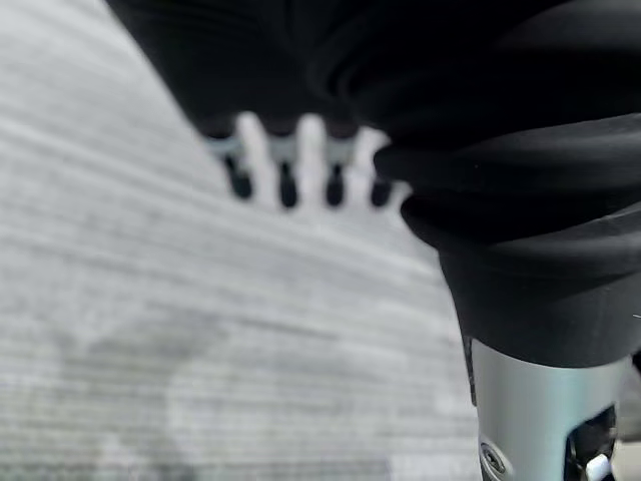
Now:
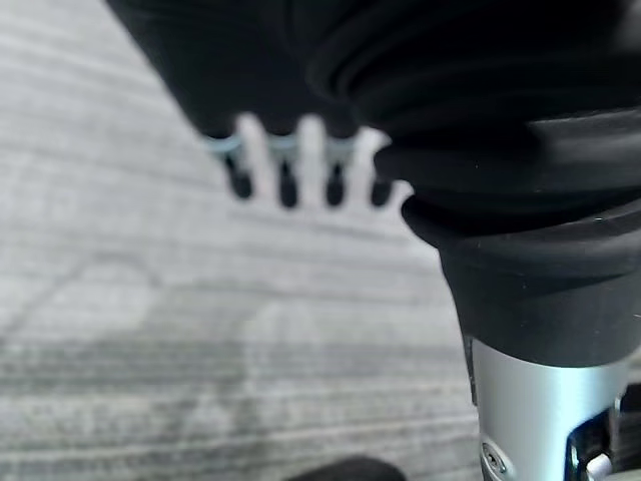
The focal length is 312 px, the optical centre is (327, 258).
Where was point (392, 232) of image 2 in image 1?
[322, 329]
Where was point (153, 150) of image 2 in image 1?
[77, 230]
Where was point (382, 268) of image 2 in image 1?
[306, 368]
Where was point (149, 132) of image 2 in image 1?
[78, 210]
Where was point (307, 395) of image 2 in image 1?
out of view
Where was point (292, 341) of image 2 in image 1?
[191, 462]
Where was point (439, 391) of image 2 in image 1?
out of view
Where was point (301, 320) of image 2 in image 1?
[207, 434]
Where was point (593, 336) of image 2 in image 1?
on the gripper
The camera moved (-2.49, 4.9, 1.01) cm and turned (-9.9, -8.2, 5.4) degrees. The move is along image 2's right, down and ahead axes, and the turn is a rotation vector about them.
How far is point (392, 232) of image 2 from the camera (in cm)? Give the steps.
In image 1: (322, 329)
Lens distortion: small
Corrected for the turn = (322, 329) rotated by (9.9, 8.2, -5.4) degrees = (371, 272)
Disparity in y = 272 - 232 = 40 px
Pixels from centre = 272 - 258 = 14 px
Depth = (focal length * move down - pixels from centre * move ahead) / disparity = (312 * 4.9 - 14 * 1.01) / 40 = (1528.8 - 14.14) / 40 = 1514.66 / 40 = 37.9 cm
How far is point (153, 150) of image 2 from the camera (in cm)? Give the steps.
In image 1: (77, 230)
Lens distortion: small
Corrected for the turn = (77, 230) rotated by (9.9, 8.2, -5.4) degrees = (135, 200)
Disparity in y = 200 - 150 = 50 px
Pixels from centre = 200 - 258 = -58 px
Depth = (focal length * move down - pixels from centre * move ahead) / disparity = (312 * 4.9 - (-58) * 1.01) / 50 = (1528.8 - (-58.58)) / 50 = 1587.38 / 50 = 31.7 cm
